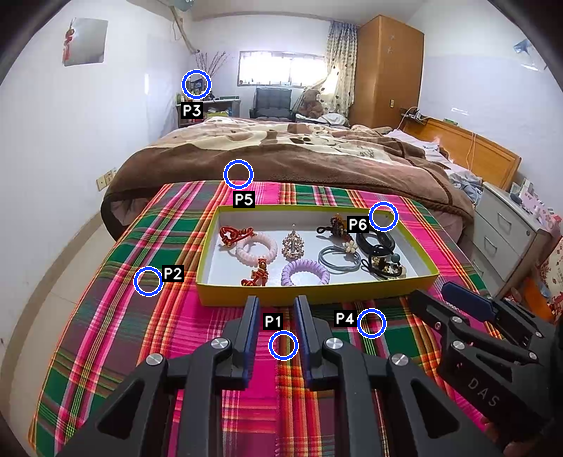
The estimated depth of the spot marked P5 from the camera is 71.1 cm.
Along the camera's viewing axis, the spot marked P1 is 17.9 cm out.
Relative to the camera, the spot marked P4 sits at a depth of 20.0 cm.
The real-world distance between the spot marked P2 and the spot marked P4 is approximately 25.2 cm.
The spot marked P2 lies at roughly 21.8 cm from the camera.
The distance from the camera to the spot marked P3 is 212.6 cm.
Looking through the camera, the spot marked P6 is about 32.9 cm away.
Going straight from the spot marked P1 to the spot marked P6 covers 26.7 cm.
